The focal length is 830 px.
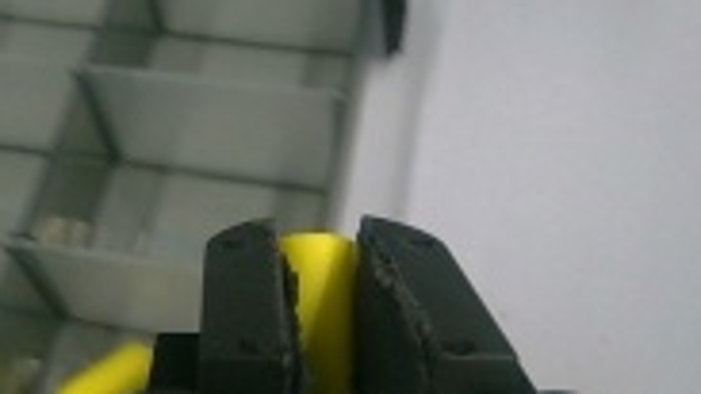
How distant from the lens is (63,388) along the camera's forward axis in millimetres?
195

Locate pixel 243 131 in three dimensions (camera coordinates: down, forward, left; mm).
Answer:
(-16, 210, 28)

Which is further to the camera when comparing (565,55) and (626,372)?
(565,55)

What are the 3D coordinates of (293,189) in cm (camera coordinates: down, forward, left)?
(-0.2, 22.8, 1.6)

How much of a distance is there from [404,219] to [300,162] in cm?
3.2

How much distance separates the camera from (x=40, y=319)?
0.626ft

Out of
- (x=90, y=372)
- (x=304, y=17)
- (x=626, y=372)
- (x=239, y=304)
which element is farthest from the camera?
(x=304, y=17)

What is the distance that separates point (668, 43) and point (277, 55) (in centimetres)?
11.5

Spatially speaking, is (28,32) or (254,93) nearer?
(254,93)

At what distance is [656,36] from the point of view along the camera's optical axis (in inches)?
10.29

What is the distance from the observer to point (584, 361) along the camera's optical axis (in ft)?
0.685

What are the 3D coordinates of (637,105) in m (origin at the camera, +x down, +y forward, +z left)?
(-0.026, 0.248, -0.080)

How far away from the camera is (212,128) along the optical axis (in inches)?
8.32

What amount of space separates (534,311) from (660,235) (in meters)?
0.041

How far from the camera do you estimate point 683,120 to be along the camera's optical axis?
24.6cm

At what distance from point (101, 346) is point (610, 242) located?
134 millimetres

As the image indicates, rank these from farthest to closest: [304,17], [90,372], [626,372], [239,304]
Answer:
1. [304,17]
2. [626,372]
3. [90,372]
4. [239,304]

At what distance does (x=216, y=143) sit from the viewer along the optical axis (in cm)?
21.6

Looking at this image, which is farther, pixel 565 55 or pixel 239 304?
pixel 565 55

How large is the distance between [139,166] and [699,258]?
0.150 meters

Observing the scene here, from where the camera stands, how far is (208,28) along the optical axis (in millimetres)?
252

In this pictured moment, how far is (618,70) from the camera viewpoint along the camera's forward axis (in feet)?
0.835

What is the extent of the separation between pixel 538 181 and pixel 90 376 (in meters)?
0.129
